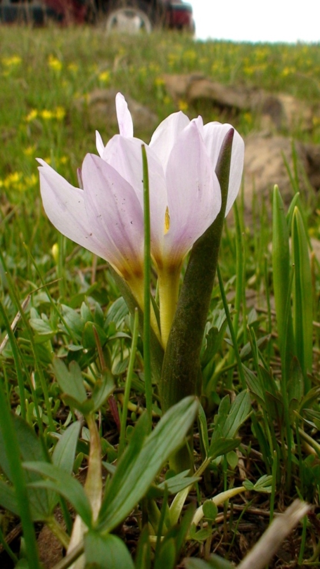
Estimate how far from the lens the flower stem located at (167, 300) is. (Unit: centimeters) 18.6
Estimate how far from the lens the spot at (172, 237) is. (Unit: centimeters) 17.5
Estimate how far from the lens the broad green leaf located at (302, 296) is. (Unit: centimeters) 22.7
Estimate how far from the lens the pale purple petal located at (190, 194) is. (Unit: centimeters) 16.8
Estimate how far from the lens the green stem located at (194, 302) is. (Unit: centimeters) 17.1
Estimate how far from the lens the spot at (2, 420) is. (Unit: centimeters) 13.9
